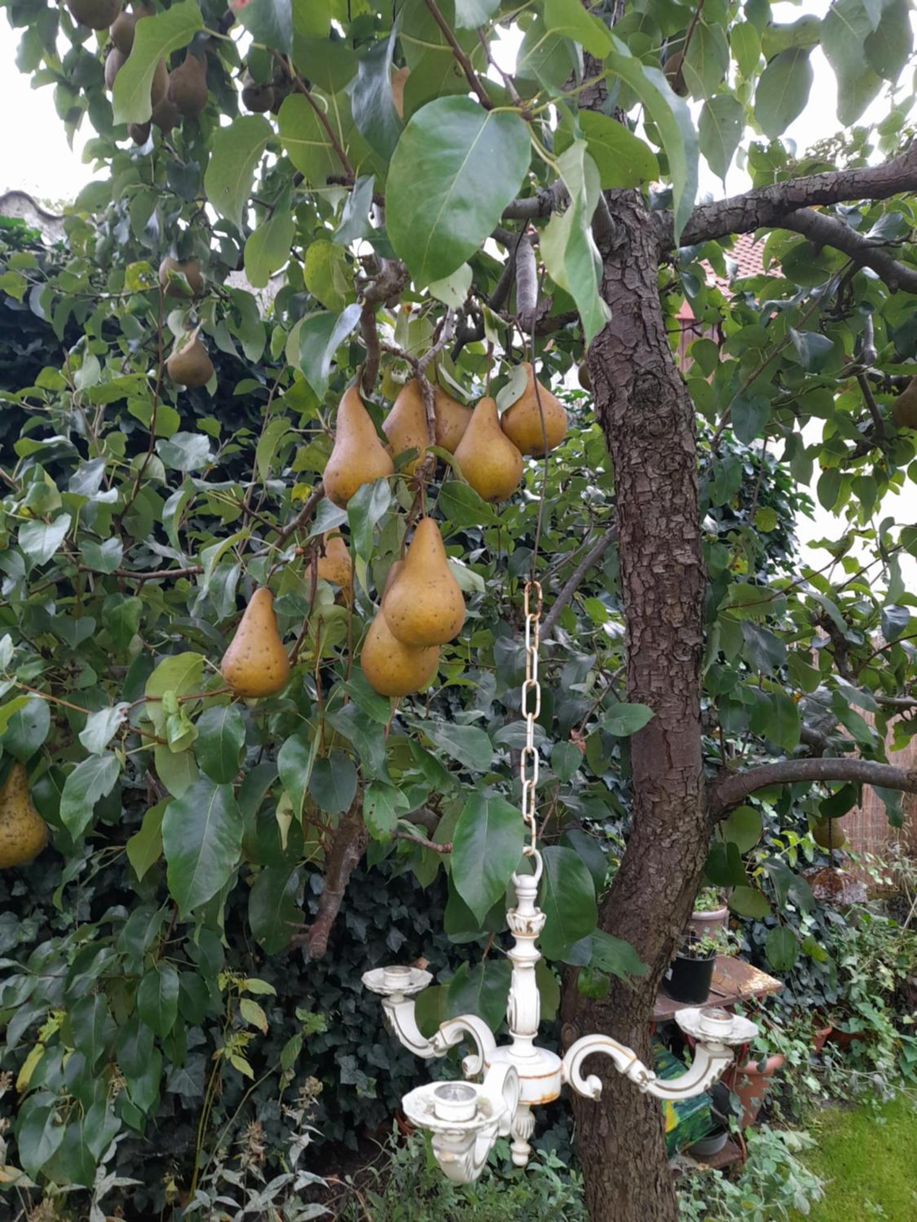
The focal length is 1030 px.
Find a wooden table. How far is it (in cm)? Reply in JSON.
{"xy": [724, 987], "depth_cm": 294.0}
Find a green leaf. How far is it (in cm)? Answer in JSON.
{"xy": [666, 124], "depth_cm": 62.6}
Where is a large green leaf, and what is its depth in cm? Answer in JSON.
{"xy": [576, 241], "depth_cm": 59.6}
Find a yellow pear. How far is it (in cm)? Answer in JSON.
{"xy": [424, 592], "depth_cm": 89.8}
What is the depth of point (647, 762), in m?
1.364
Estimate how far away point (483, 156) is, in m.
0.623
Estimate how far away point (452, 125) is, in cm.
62.6
